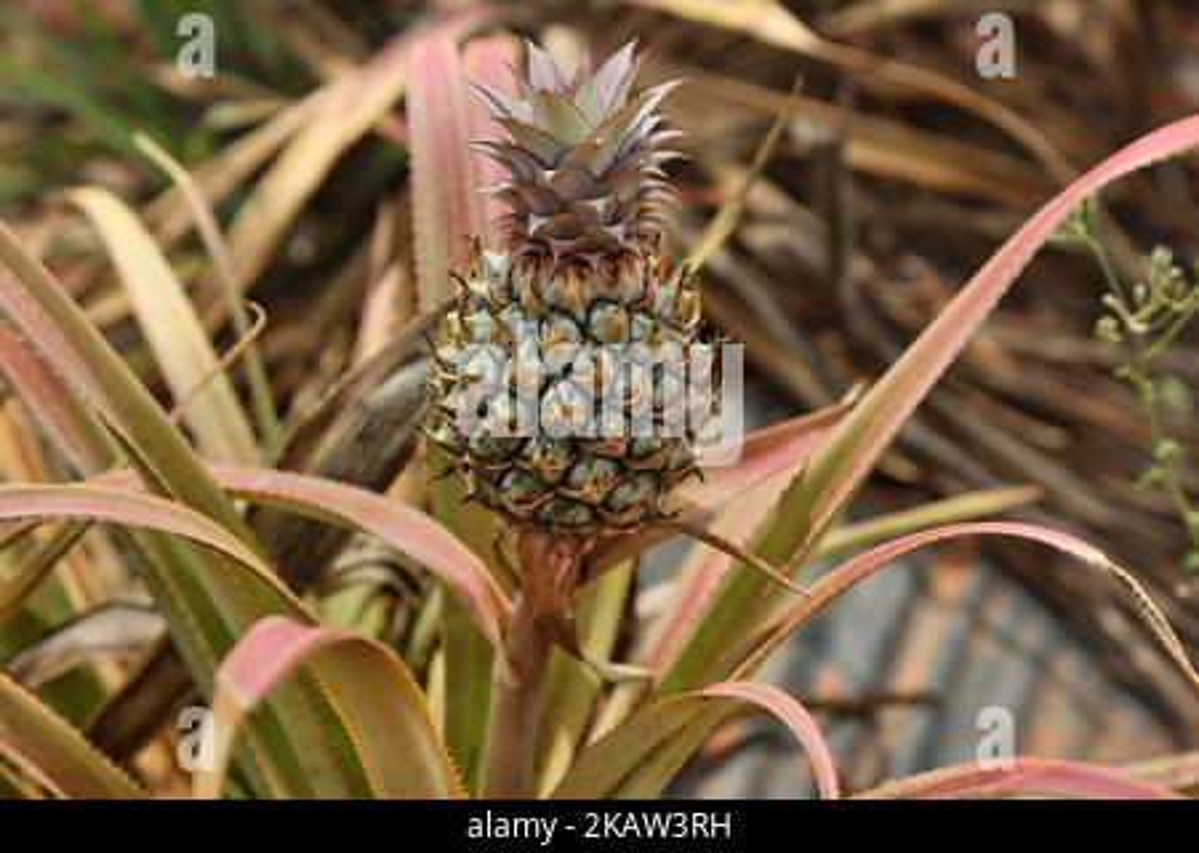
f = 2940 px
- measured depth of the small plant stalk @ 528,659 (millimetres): 1230
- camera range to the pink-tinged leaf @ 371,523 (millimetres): 1207
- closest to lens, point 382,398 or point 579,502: point 579,502
